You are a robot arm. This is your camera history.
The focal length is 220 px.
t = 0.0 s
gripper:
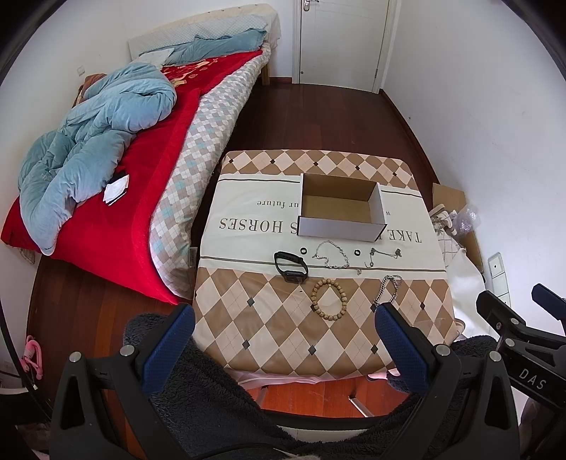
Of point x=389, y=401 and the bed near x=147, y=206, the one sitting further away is point x=389, y=401.
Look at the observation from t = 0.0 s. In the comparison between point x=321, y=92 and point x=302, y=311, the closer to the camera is point x=302, y=311.
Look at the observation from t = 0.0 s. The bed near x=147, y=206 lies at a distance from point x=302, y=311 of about 0.433 m.
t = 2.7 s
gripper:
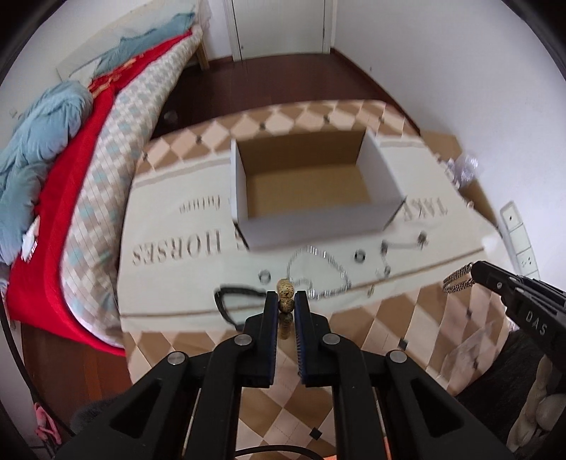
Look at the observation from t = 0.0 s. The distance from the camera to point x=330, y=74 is 1.725 m.
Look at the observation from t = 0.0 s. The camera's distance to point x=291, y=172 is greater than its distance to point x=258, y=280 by 0.141 m.
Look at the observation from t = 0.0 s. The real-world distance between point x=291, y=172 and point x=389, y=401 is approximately 0.926 m.
